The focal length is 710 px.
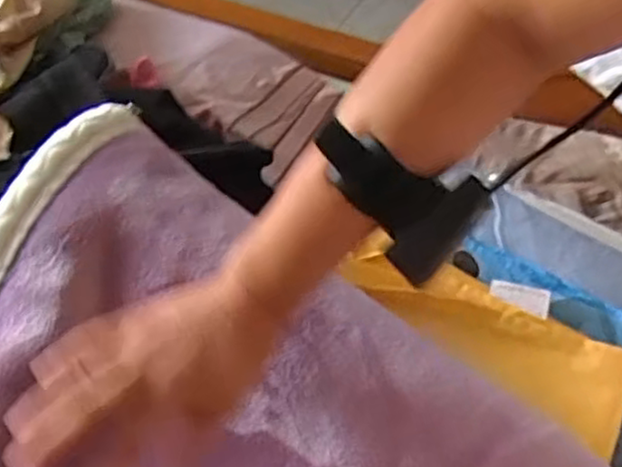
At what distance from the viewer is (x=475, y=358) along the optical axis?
0.616m

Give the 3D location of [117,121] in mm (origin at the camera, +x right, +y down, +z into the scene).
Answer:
(-161, -92, 571)

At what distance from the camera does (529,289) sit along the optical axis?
643mm

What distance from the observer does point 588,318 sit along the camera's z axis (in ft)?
2.133

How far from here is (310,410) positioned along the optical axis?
18.78 inches

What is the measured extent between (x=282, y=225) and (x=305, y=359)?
0.108m

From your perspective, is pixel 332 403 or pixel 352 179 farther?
pixel 332 403

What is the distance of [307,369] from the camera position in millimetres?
485

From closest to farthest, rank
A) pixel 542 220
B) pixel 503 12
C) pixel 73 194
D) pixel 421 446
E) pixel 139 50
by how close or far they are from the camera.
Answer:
pixel 503 12 < pixel 421 446 < pixel 73 194 < pixel 542 220 < pixel 139 50

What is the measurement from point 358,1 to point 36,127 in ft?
5.754

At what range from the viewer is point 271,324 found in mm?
433

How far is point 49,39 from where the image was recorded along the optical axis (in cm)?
84.2

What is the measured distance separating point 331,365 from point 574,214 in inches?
17.07

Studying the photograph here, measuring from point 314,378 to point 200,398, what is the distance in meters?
0.093

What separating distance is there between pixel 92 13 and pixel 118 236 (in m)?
0.482

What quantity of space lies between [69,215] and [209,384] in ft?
0.594

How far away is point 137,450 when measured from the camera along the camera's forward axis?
40.2 centimetres

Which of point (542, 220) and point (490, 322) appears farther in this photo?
point (542, 220)

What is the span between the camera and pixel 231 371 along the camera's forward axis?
42.5 cm

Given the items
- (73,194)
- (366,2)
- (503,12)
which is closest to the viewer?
(503,12)

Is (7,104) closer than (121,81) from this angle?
Yes

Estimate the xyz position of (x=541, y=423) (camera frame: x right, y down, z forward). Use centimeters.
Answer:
(15.3, 12.6, 50.3)

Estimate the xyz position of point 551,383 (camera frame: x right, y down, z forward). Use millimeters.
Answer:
(193, 120, 606)
